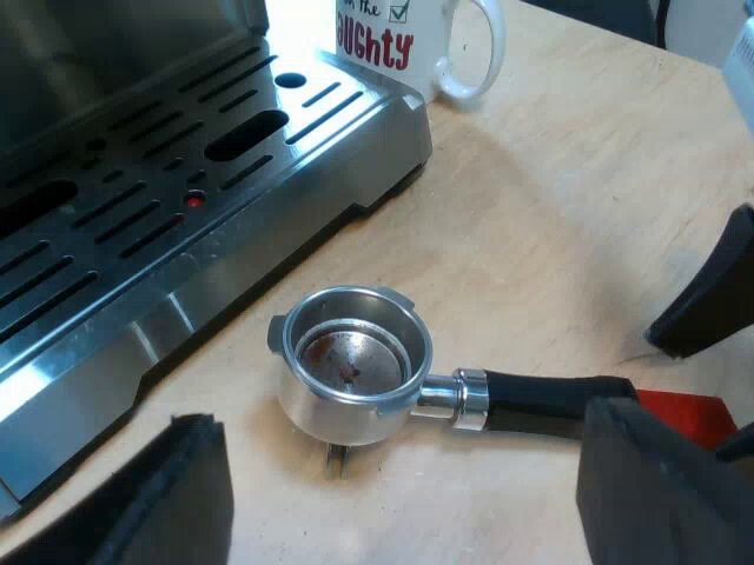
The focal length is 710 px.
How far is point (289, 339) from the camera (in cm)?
26.8
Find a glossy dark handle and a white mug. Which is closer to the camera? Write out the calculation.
Glossy dark handle: pixel (533, 405), depth: about 30.3 cm
White mug: pixel (398, 38), depth: about 46.5 cm
Comparison: 30.3 < 46.5
Answer: glossy dark handle
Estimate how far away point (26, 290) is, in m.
0.30
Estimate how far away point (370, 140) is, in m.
0.39
